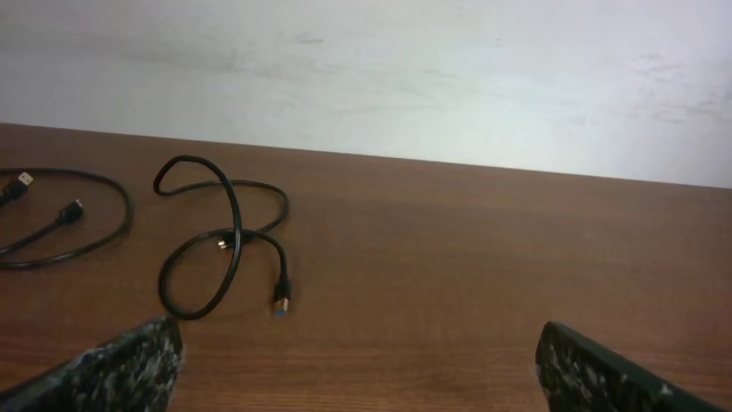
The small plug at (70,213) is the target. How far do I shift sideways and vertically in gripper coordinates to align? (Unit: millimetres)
312 mm left / 104 mm down.
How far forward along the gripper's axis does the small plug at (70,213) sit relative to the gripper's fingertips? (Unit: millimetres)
272 mm.
